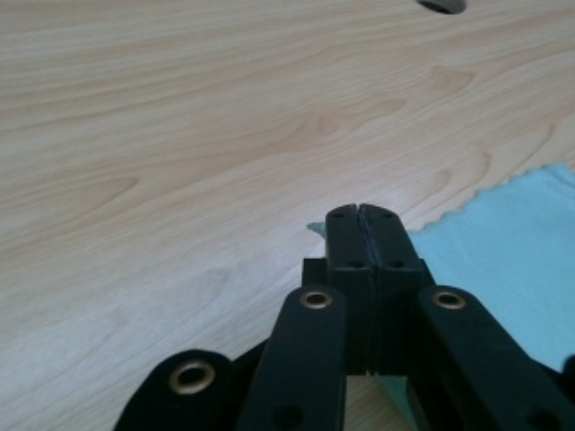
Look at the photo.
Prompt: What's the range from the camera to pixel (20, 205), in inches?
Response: 7.1 in

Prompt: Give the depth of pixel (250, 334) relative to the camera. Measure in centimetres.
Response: 15.8 cm

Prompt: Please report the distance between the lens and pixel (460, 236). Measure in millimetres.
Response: 192 mm

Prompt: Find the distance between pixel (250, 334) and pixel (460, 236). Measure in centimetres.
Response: 11.5 cm

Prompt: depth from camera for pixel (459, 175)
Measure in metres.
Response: 0.214 m

